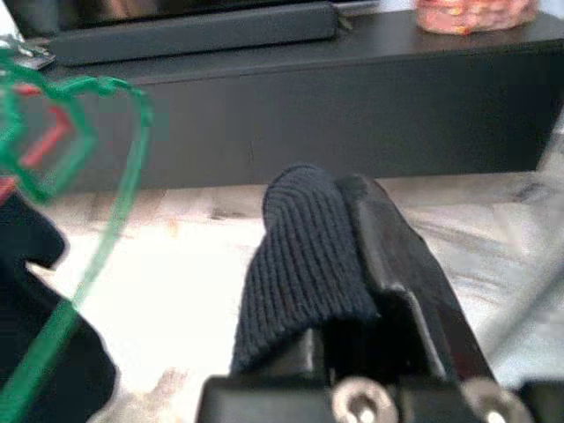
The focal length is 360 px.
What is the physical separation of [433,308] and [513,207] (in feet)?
4.143

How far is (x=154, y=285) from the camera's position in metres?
1.056

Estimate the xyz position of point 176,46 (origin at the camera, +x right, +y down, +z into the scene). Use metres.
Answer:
(-0.273, -0.413, 0.909)

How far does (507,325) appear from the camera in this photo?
310 mm

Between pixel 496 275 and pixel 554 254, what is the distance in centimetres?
81.1

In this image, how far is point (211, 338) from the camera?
90.2 centimetres

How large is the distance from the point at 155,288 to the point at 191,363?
0.932 ft

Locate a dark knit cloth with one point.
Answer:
[303, 265]

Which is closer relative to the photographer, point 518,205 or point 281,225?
point 281,225

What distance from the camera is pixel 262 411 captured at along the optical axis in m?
0.053

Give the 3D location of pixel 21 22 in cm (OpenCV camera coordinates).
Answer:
(-74.5, -52.6, 100.8)

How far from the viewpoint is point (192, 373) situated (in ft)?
2.749

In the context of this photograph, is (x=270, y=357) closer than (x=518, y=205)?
Yes

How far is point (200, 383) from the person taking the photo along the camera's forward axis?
2.673 feet

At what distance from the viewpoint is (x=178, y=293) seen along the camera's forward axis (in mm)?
1025

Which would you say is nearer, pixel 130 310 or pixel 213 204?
pixel 130 310

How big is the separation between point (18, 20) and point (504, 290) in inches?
59.66

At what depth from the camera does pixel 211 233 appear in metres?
1.209
